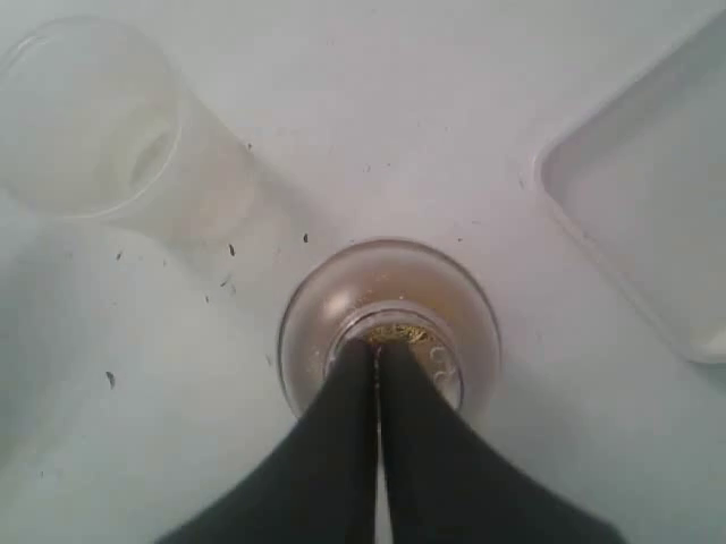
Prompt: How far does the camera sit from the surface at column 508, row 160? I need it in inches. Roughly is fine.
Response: 15 inches

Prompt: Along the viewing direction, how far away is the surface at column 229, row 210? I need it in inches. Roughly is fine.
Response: 15 inches

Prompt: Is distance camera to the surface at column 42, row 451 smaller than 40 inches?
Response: Yes

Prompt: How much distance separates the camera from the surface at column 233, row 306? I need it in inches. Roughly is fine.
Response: 15 inches

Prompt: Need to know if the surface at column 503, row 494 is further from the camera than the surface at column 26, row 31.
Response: No

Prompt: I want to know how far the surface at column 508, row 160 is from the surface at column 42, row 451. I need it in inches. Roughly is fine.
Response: 15 inches

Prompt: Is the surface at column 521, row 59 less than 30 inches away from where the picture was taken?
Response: Yes

